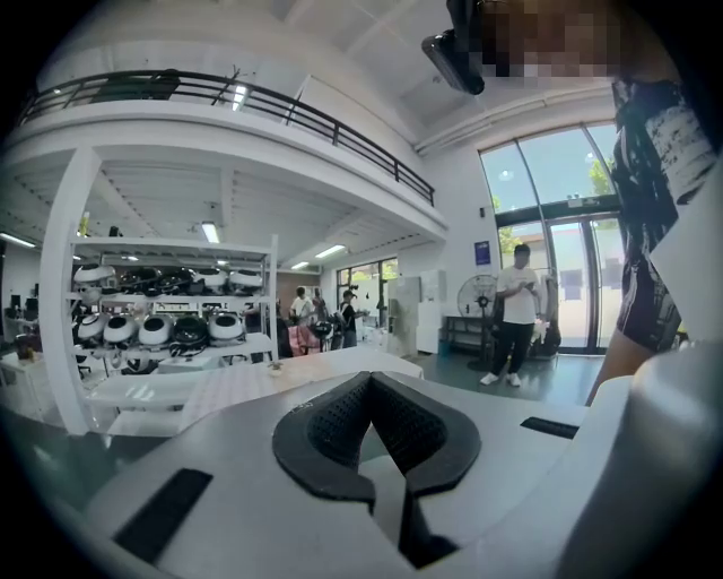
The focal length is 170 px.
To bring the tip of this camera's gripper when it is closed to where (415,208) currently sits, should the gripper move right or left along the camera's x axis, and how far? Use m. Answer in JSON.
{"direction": "right", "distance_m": 0.852}

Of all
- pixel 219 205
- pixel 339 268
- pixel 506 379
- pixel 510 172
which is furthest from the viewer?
pixel 339 268

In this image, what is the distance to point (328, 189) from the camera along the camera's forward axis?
179.9 cm

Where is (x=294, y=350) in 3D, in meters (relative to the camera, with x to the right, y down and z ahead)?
(-1.187, 1.017, 2.612)

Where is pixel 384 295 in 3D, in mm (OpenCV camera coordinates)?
(588, 231, 5414)

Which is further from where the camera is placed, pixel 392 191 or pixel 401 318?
pixel 401 318

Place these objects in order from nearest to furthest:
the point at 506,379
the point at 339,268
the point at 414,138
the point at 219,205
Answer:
the point at 506,379, the point at 219,205, the point at 414,138, the point at 339,268

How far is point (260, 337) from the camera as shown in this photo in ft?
5.283

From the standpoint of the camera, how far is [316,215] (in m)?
2.965

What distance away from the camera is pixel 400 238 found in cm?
438.9

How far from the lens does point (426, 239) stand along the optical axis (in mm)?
3927

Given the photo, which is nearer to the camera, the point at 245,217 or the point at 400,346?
the point at 245,217

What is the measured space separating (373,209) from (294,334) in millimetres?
2801

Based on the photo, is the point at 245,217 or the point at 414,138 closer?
the point at 245,217

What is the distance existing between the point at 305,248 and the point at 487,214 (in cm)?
438.9

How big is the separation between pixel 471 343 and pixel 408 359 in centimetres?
132.9

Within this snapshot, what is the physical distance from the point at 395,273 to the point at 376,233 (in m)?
1.494

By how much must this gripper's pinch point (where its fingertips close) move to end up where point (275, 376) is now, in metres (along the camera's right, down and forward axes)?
(-0.509, 0.429, 0.707)

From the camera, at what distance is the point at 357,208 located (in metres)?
2.771

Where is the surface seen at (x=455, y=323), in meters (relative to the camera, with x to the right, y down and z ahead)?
(1.882, 0.748, 3.320)

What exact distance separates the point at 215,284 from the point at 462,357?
12.206ft

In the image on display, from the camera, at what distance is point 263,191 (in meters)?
2.070

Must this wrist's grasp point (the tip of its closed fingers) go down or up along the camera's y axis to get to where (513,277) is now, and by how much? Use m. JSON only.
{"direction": "up", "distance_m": 0.191}

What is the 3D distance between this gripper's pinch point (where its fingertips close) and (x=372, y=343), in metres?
5.016

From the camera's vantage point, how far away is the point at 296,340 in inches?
129.55

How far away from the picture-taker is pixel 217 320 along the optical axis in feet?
3.916

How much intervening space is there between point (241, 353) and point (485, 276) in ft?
12.402
